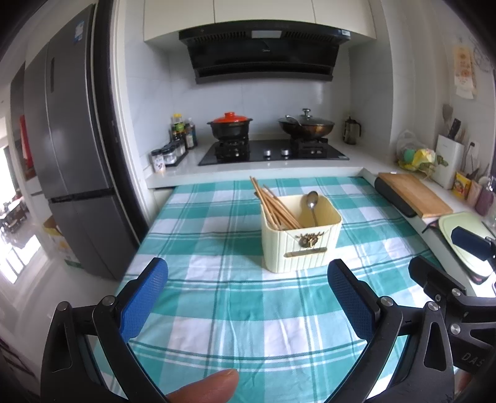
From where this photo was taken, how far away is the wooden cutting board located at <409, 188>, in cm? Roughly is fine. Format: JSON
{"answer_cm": 54}

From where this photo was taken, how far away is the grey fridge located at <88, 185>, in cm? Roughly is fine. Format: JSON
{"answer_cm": 77}

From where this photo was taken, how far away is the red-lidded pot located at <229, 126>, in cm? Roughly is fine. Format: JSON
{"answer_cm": 92}

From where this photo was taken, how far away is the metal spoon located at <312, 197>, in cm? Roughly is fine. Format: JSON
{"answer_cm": 44}

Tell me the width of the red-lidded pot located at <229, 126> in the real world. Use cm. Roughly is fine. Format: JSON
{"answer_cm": 21}

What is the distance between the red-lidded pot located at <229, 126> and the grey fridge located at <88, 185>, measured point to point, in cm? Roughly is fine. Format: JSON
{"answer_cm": 83}

